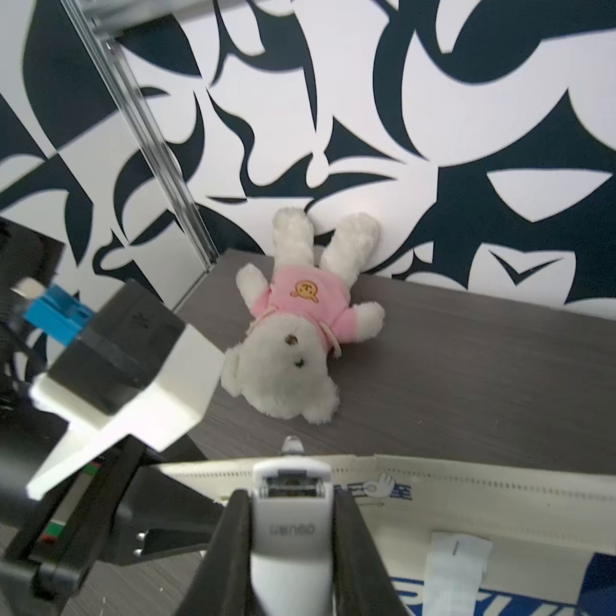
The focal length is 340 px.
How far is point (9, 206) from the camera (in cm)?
47.9
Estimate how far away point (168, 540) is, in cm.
18.7
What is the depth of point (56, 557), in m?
0.134
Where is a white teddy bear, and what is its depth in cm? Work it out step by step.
Pixel: (307, 319)
Opposite edges: (246, 304), (382, 325)
Span in the image = sqrt((382 - 246)^2 + (325 - 304)^2) = 138 px
True span: about 19.4 cm
Depth = focal length * true span / span in the image = 340 * 19.4 / 138 = 47.8 cm
